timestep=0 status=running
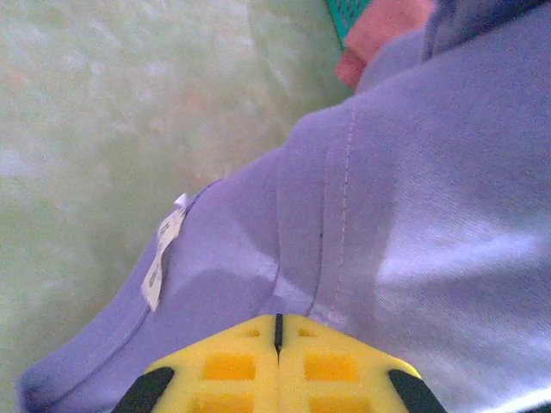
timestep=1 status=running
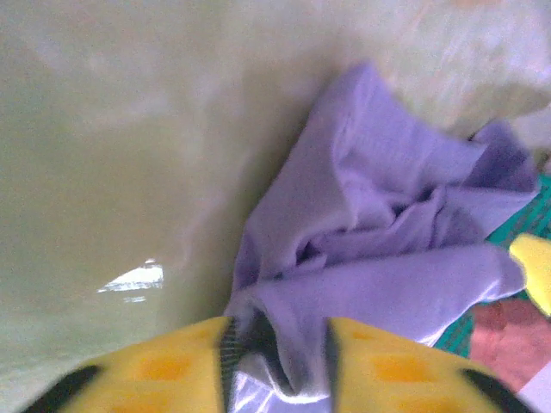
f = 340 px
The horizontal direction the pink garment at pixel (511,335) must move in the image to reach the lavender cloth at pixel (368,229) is left.
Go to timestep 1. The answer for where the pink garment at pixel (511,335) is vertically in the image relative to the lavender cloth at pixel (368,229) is down.
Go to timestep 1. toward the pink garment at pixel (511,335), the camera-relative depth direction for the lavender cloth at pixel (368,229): farther
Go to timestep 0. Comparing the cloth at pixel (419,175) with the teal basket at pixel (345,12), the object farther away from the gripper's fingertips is the teal basket.
